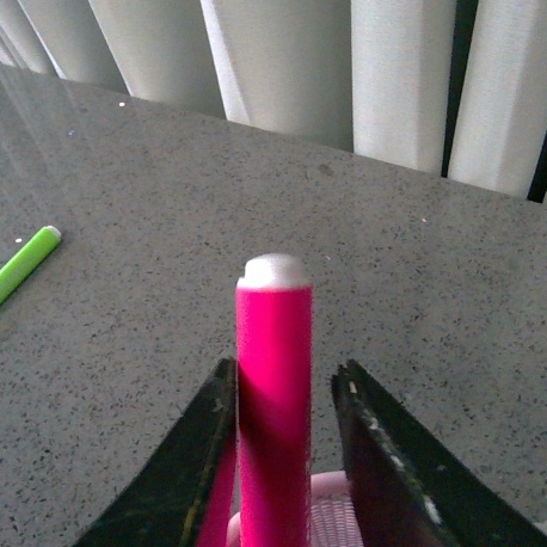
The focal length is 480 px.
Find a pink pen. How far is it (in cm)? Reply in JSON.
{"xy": [274, 295], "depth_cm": 8.7}
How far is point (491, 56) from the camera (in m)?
0.24
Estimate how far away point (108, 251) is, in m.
0.33
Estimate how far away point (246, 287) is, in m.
0.09
